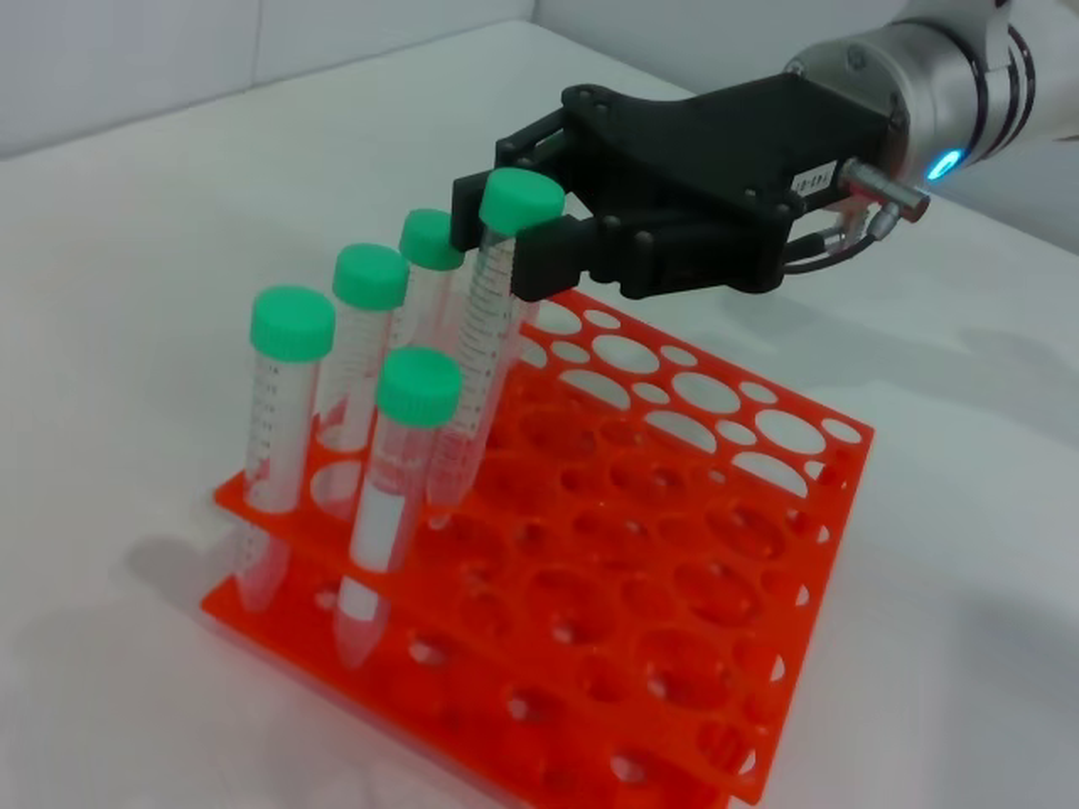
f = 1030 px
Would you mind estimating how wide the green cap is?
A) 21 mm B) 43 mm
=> A)
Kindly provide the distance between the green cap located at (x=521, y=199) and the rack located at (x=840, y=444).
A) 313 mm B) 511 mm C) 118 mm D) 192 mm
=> D)
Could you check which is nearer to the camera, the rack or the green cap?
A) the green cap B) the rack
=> A)
